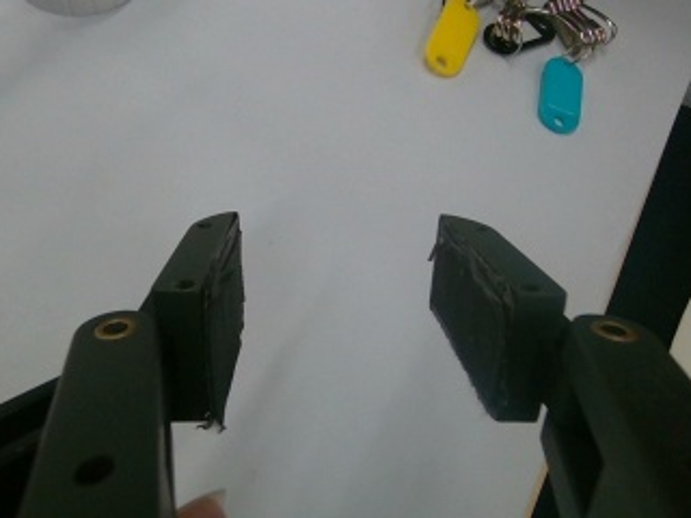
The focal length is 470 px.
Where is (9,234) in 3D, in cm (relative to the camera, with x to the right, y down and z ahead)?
(-12.5, -0.9, 16.4)

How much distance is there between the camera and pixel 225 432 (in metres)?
0.156

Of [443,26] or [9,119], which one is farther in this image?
[443,26]

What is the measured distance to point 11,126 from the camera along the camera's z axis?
7.09 inches

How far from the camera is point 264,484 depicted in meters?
0.153

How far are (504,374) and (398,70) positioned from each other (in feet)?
0.625

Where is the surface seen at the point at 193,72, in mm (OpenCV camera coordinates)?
(-70, -86, 209)

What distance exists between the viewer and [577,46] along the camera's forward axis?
0.861ft

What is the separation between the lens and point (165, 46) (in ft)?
0.694

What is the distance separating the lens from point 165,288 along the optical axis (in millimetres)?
77

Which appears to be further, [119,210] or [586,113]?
[586,113]

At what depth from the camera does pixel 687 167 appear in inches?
13.91

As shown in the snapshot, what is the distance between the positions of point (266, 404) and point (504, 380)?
0.101m

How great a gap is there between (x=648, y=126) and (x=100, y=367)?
28.7 centimetres

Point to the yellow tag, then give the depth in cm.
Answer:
(450, 35), 24.0 cm

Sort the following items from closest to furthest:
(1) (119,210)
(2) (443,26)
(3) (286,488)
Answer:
(3) (286,488) → (1) (119,210) → (2) (443,26)

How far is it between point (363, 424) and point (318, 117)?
0.438 ft

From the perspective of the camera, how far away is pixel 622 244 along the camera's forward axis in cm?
22.5
